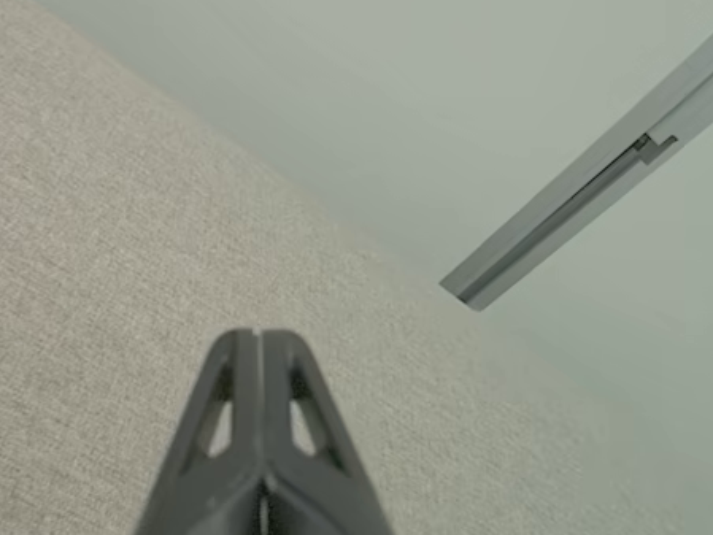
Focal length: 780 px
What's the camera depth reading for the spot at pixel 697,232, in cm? 83.7 centimeters
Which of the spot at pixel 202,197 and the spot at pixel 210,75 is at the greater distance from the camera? The spot at pixel 210,75
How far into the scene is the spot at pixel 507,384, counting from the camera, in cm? 46.3 centimeters
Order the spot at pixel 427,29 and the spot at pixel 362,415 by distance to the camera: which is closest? The spot at pixel 362,415
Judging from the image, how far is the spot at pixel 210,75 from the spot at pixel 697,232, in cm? 52.2 centimeters
